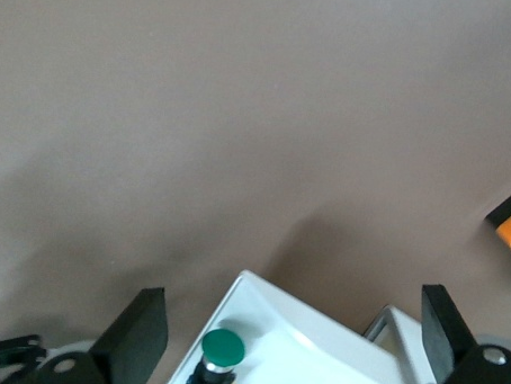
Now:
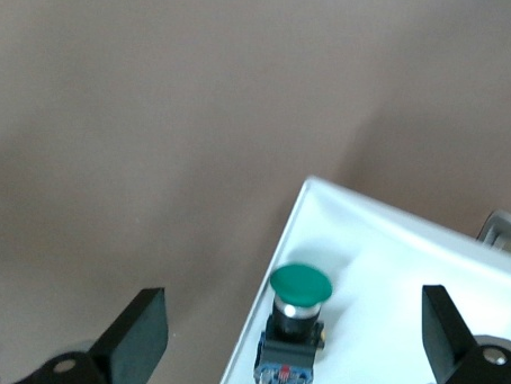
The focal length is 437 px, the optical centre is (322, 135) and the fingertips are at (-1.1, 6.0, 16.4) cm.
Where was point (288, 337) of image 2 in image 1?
out of view
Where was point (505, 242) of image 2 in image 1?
[386, 334]
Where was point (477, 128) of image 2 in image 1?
[386, 240]
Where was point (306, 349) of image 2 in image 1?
out of view
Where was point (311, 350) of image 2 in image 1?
out of view
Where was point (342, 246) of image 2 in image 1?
[260, 321]
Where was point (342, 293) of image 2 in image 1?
[253, 356]
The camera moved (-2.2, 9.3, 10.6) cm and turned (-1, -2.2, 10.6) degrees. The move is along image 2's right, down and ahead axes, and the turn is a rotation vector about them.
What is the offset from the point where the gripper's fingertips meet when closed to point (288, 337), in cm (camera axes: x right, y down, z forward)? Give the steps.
Same point in image 1: out of view, so can't triangulate
Estimated depth ≈ 25.6 cm
Right of the camera = (x - centre x) × depth / focal length = (288 - 322) × 25.6 / 437 = -2.0 cm
Down from the camera = (y - centre y) × depth / focal length = (337 - 135) × 25.6 / 437 = 11.8 cm
Offset = (right, down, depth) - fingertips = (-2.0, 11.8, 25.6) - (-1.1, 6.0, 16.4) = (-0.9, 5.8, 9.2) cm
Between the fingers? no
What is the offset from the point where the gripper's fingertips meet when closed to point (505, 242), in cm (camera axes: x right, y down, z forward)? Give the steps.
Same point in image 1: (386, 334)
Lens distortion: small
Without the rotation = (386, 334) rotated by (1, 2.2, -10.6) degrees = (438, 310)
Shift in y = 310 - 242 = 68 px
Pixels from centre = 310 - 135 = 175 px
Depth = (focal length × move down - pixels from centre × move ahead) / shift = (437 × 9.3 - 175 × 10.6) / 68 = (4064.1 - 1855) / 68 = 2209.1 / 68 = 32.5 cm
Right of the camera = (x - centre x) × depth / focal length = (505 - 322) × 32.5 / 437 = 13.6 cm
Down from the camera = (y - centre y) × depth / focal length = (242 - 135) × 32.5 / 437 = 8.0 cm
Offset = (right, down, depth) - fingertips = (13.6, 8.0, 32.5) - (-1.1, 6.0, 16.4) = (14.7, 2.0, 16.1) cm
Between the fingers? no
